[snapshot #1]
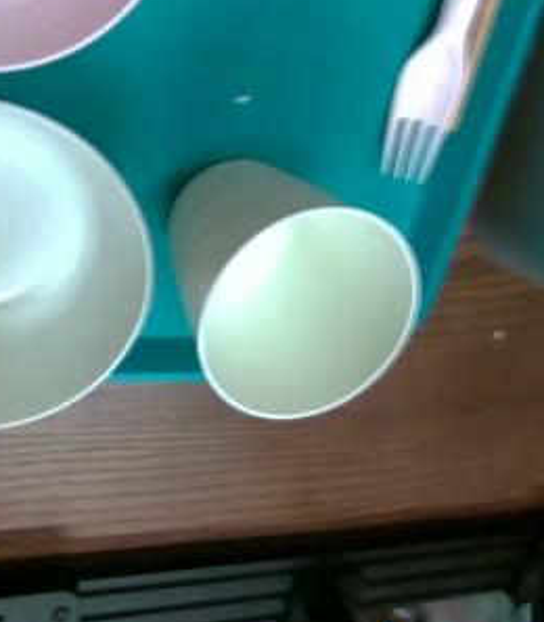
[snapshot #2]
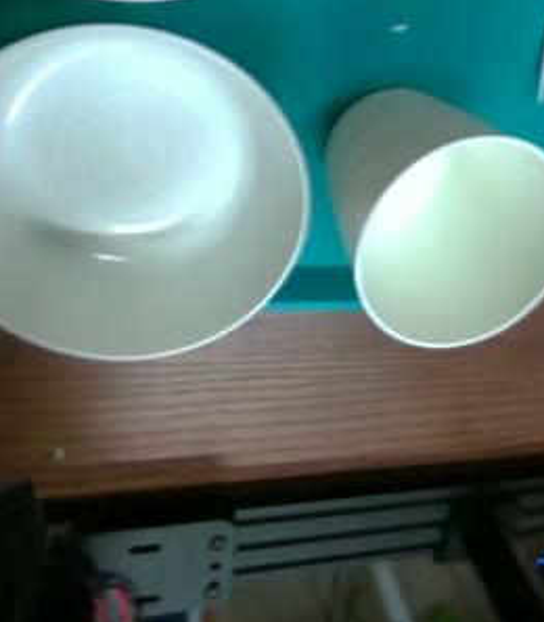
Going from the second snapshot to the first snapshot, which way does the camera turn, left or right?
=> right
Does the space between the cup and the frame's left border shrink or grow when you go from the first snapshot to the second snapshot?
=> grow
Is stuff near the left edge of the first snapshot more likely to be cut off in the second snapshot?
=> no
